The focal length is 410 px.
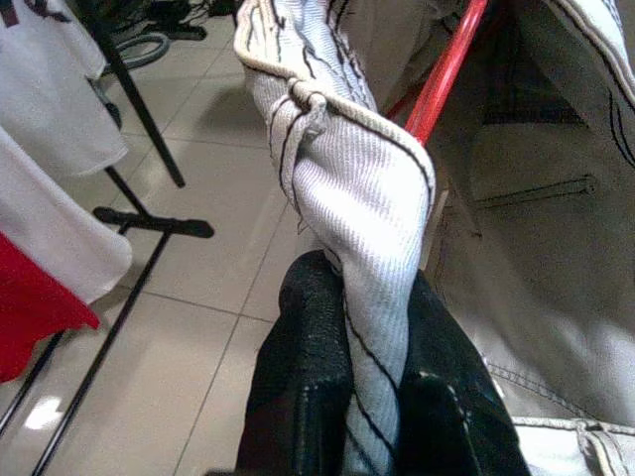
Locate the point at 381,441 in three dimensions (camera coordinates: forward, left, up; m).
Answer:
(0.056, -0.009, -0.028)

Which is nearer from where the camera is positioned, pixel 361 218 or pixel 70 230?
pixel 361 218

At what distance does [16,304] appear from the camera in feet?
2.32

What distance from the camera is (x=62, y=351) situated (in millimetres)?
950

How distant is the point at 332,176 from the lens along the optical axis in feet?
0.22

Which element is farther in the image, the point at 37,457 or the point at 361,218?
the point at 37,457

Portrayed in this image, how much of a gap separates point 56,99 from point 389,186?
0.84 m

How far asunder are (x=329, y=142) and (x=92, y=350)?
1.06 m

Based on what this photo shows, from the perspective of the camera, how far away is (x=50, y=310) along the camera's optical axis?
2.498 feet

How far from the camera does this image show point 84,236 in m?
0.77

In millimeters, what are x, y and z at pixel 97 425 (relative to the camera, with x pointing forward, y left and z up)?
(848, 469, -394)

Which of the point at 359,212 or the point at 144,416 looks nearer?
the point at 359,212

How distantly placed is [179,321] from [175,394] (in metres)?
0.17

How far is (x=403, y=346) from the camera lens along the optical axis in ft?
0.18

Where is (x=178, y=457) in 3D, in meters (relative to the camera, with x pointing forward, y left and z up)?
(0.792, 0.279, -0.431)

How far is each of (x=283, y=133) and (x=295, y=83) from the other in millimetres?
13

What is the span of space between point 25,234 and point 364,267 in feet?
2.73

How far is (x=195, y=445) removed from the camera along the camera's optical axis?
0.80m

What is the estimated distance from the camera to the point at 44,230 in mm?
719

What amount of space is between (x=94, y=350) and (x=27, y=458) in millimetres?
235

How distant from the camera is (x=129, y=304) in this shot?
3.236 ft
